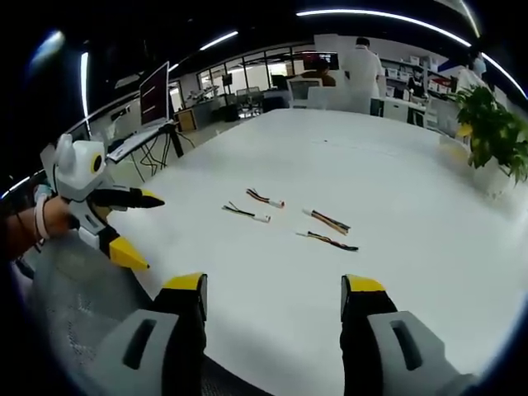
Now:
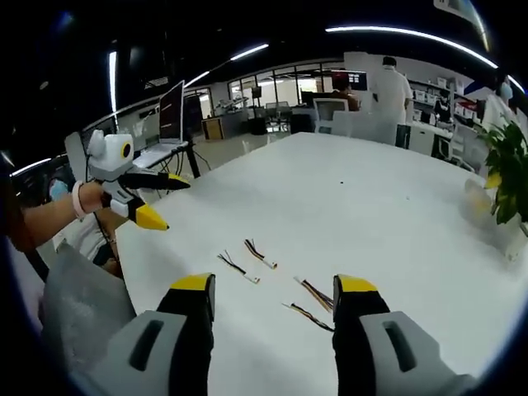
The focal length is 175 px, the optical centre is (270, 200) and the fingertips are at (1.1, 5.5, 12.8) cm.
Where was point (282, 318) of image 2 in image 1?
[298, 246]
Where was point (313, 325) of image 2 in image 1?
[332, 247]
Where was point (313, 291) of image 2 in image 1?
[325, 219]
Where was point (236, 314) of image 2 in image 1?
[253, 253]
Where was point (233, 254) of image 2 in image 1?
[238, 203]
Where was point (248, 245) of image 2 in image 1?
[251, 193]
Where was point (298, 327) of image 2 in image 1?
[316, 252]
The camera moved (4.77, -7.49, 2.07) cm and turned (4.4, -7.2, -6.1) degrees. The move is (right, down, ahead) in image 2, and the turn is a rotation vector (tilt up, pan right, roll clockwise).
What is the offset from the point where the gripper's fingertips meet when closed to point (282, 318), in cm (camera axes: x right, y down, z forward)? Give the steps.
In image 1: (298, 246)
Lens distortion: too large to triangulate
Estimated depth ≈ 20.1 cm
Right of the camera ≈ 1.7 cm
Down from the camera ≈ 16.2 cm
Offset = (right, down, depth) - fingertips = (1.7, 16.2, 20.1) - (1.1, 5.5, 12.8) = (0.6, 10.7, 7.3) cm
Is that point where the fingertips would close? no
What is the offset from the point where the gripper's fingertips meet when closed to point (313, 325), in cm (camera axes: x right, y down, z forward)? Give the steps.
In image 1: (332, 247)
Lens distortion: too large to triangulate
Estimated depth ≈ 18.5 cm
Right of the camera ≈ 5.9 cm
Down from the camera ≈ 16.7 cm
Offset = (right, down, depth) - fingertips = (5.9, 16.7, 18.5) - (1.1, 5.5, 12.8) = (4.8, 11.2, 5.7) cm
Is that point where the fingertips would close? no
